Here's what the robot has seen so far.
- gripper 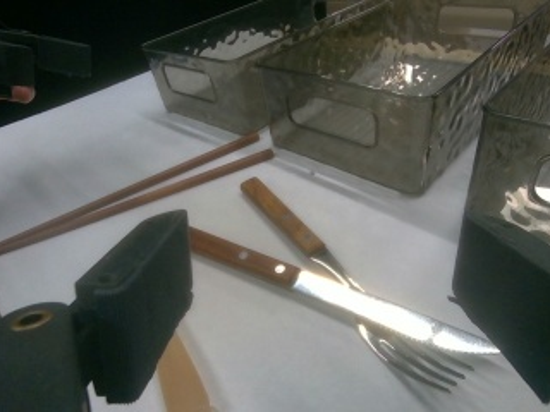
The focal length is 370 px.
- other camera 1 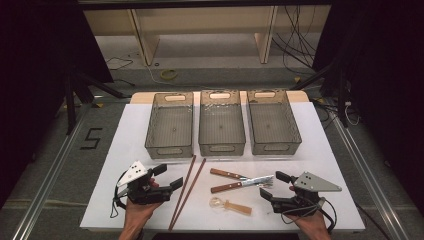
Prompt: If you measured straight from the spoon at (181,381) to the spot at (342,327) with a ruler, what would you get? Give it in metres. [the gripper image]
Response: 0.086

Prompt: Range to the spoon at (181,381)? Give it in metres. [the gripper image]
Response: 0.184

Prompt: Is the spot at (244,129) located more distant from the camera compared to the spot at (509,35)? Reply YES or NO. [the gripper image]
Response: YES.

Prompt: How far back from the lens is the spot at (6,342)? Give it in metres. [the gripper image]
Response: 0.060

